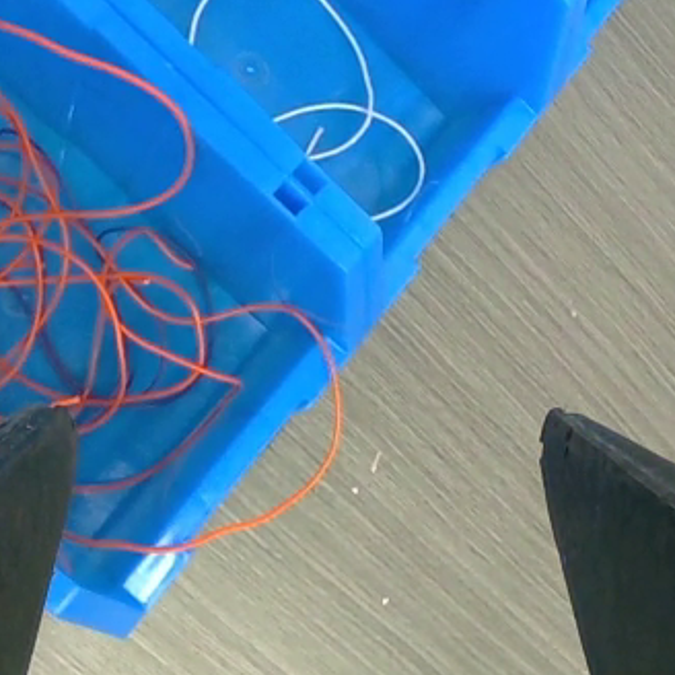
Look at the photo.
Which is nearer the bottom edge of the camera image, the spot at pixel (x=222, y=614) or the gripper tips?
the spot at pixel (x=222, y=614)
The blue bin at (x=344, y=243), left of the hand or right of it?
right
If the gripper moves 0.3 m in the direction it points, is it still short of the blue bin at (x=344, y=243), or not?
no
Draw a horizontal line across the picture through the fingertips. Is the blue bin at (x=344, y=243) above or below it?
above
